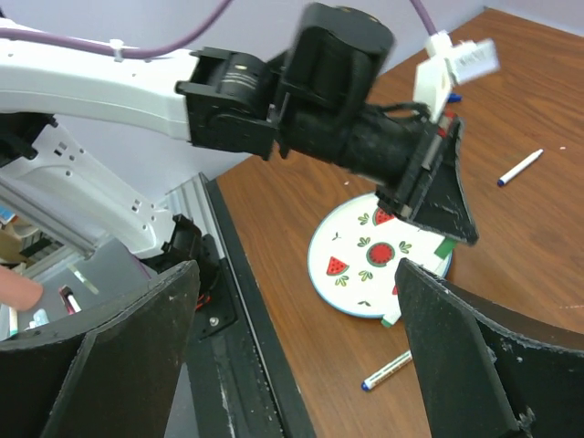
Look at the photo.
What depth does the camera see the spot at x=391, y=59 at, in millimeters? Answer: approximately 782 mm
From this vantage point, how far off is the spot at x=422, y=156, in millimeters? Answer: approximately 299 mm
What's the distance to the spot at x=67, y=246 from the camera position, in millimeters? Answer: approximately 778 mm
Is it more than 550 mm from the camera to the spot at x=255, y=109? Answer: no
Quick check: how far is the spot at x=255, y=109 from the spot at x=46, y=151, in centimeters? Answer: approximately 23.9 cm
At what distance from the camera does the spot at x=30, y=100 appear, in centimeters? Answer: approximately 29.7 cm
